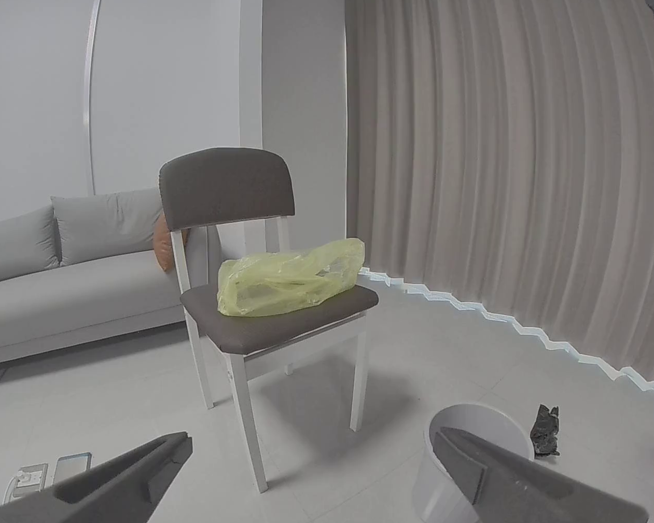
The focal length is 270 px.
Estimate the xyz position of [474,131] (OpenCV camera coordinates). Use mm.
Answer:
(901, -815, 1497)

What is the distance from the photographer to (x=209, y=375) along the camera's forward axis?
0.944 metres

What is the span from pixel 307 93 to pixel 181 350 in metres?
2.154

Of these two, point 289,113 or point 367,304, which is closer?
point 367,304

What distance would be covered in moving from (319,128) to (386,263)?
1.283 metres

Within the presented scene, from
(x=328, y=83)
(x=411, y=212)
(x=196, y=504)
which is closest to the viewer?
(x=196, y=504)

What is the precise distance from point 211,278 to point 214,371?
433 mm

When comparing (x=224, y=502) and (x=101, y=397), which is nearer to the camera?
(x=224, y=502)

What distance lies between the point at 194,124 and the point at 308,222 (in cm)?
118.9

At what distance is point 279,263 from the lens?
0.517 meters

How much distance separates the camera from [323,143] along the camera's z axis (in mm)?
2299

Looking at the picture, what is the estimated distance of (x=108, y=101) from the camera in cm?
131.1

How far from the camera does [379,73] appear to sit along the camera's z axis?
1.977 metres

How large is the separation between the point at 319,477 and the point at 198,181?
0.828 m

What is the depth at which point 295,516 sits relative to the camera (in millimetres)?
437

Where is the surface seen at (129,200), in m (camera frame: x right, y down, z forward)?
(-1.134, -0.396, 1.331)

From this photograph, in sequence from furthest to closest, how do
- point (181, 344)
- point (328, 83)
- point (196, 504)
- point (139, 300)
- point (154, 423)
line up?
point (328, 83), point (181, 344), point (139, 300), point (154, 423), point (196, 504)

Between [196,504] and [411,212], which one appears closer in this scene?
[196,504]

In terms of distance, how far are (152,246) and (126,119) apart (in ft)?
2.968

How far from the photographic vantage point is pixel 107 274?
0.953 metres

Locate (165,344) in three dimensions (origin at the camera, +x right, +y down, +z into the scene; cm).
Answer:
(-80.4, 39.3, 115.0)

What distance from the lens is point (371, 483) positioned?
0.533m

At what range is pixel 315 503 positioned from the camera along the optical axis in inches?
18.72
